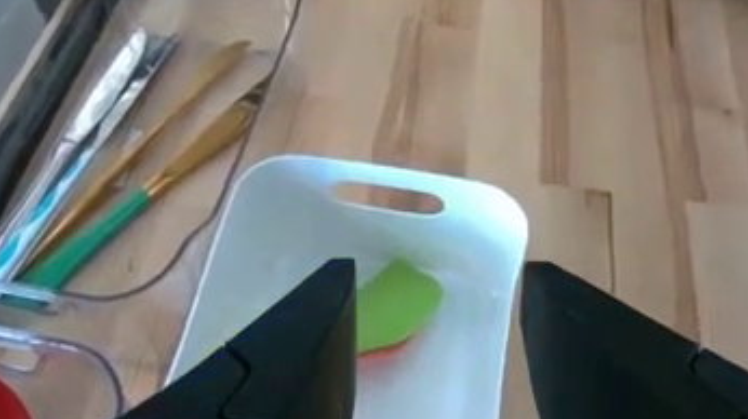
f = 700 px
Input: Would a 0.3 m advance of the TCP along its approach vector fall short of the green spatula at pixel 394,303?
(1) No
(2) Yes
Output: (1) No
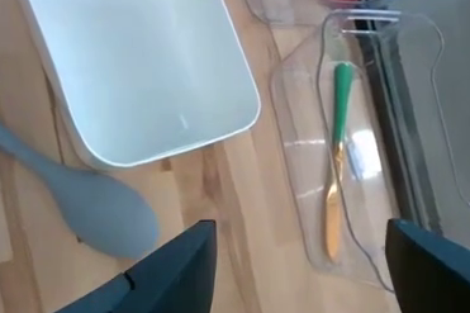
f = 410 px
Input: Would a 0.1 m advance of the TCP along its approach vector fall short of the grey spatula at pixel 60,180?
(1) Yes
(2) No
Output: (1) Yes
